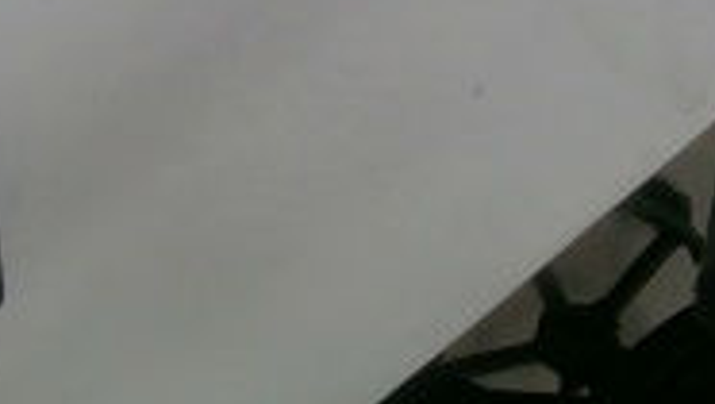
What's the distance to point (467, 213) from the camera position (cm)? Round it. 25
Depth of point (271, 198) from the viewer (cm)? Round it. 24
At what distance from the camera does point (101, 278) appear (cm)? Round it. 23
